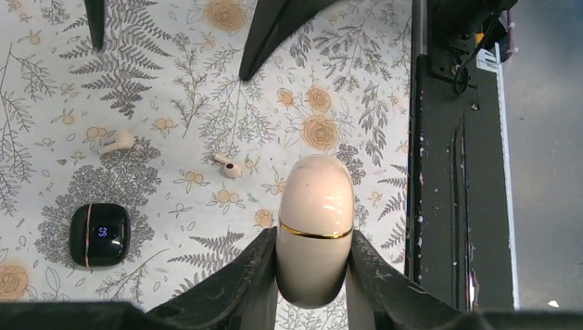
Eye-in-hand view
Is the spot at 174,120 or the spot at 580,60 the nearer one? spot at 174,120
Is the spot at 464,78 or the spot at 157,117 the nearer one? spot at 157,117
Is the spot at 546,276 or the spot at 547,9 the nearer one? spot at 546,276
Say the depth of the spot at 79,274. Use centimeters. 33.5
Measure how far the spot at 174,120 and the spot at 580,60 are from each other. Use centimeters. 61.6
